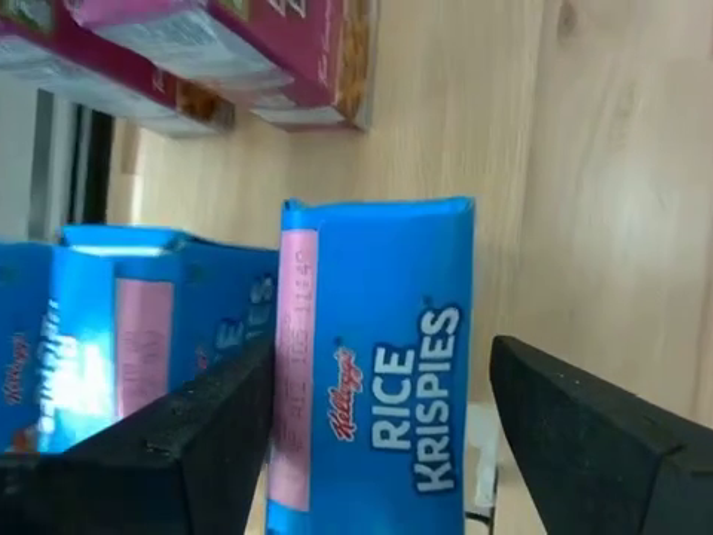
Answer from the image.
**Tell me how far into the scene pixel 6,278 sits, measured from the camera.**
The distance between the lens and pixel 6,278 is 135 mm.

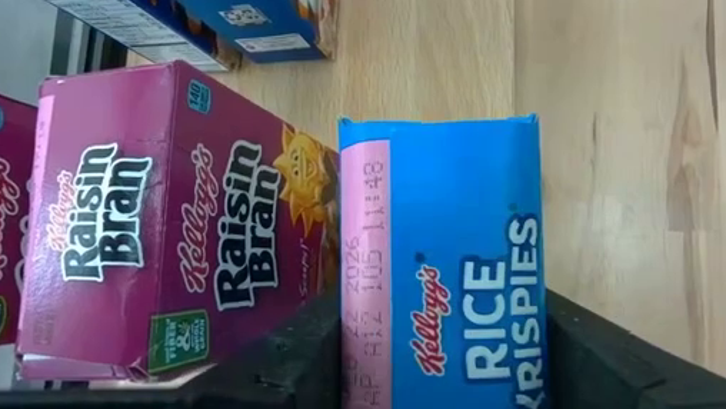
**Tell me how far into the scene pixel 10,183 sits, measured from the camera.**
The distance between the lens and pixel 10,183 is 142 mm.

